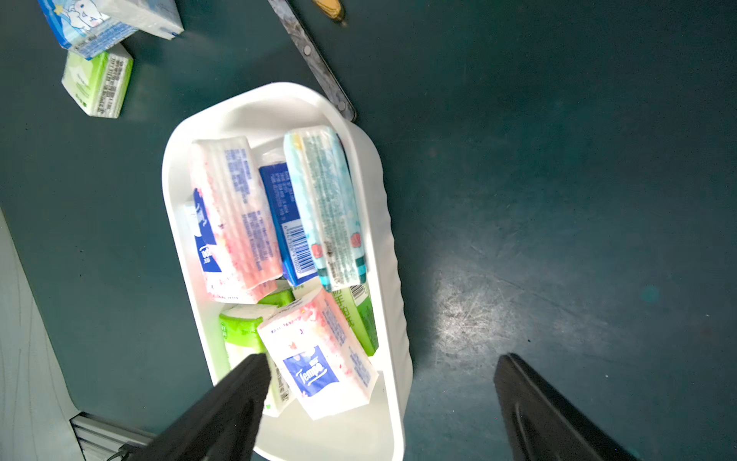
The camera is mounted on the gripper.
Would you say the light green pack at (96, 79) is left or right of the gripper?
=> Left.
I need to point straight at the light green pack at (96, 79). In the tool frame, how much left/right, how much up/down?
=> 11.5 inches left; 3.7 inches up.
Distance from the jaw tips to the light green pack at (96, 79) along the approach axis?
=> Approx. 9.3 inches.
